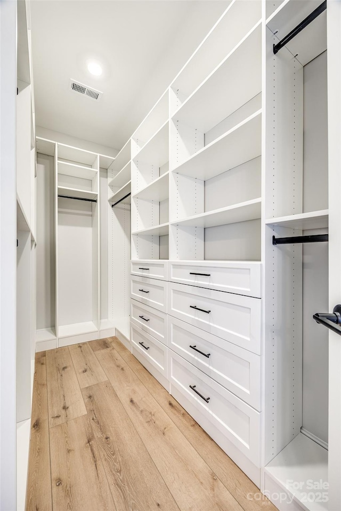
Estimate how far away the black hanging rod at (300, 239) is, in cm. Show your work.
Edges: (272, 240), (328, 238)
True size ≈ 24.1 cm
Size in the image = √((328 − 272)² + (240 − 238)²) = 56 px
Focal length ≈ 220 px
Depth = focal length × true size / size in the image = 220 × 24.1 / 56 = 94.7 cm
